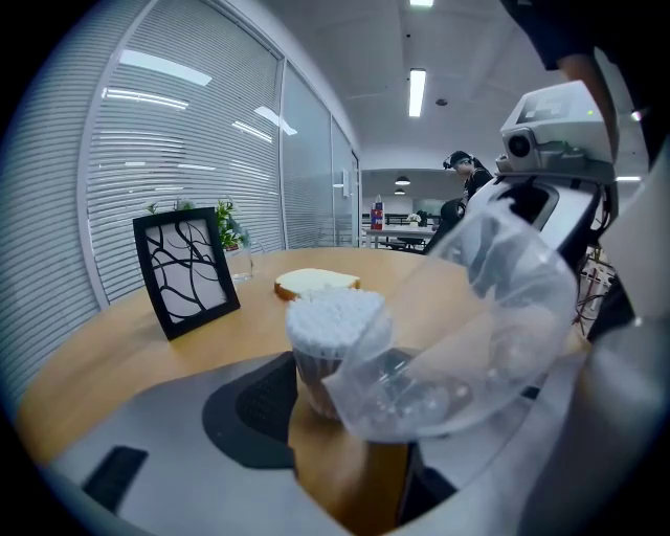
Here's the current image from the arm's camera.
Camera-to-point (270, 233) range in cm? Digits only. 98.2
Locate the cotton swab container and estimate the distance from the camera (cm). (333, 326), 8.6 cm
